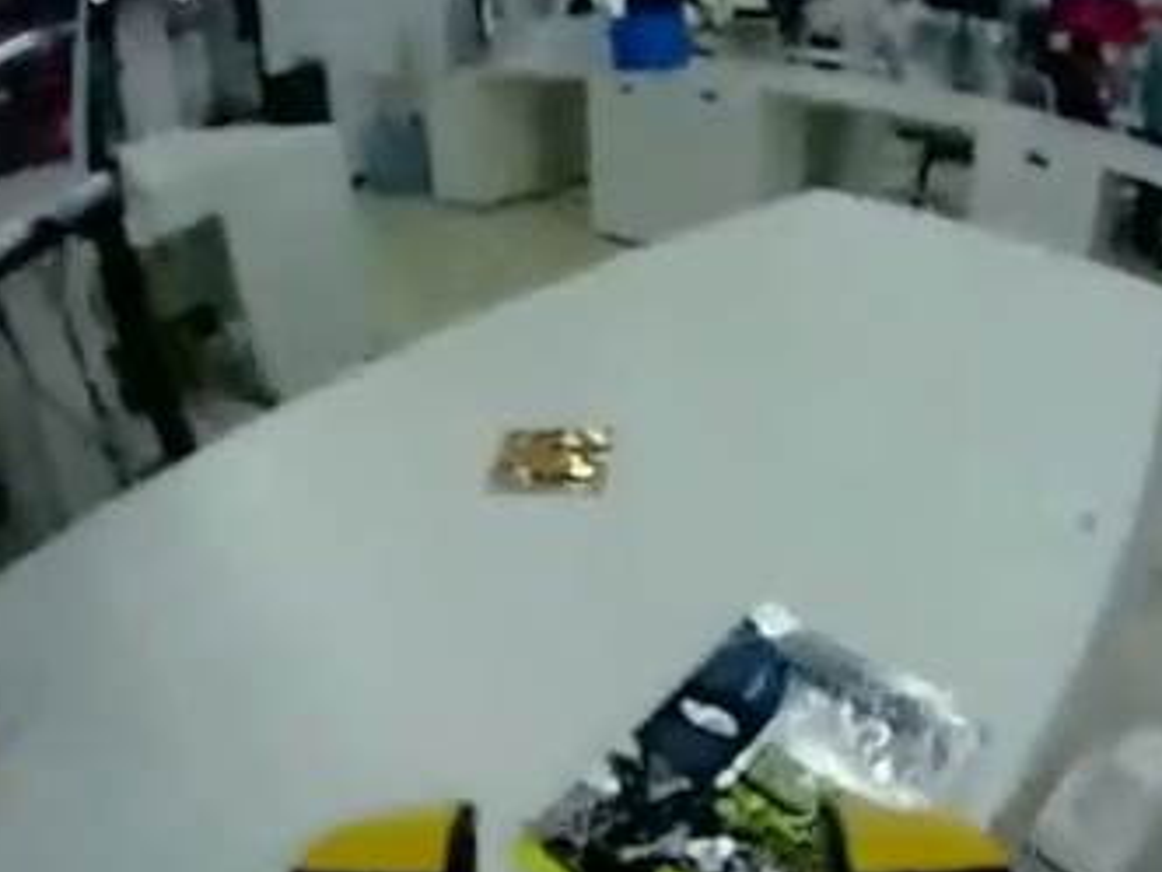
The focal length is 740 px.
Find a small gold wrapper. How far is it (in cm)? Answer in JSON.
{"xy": [540, 457], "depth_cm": 43.2}
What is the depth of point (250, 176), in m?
1.537
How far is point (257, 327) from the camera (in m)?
1.739
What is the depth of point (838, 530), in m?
0.376
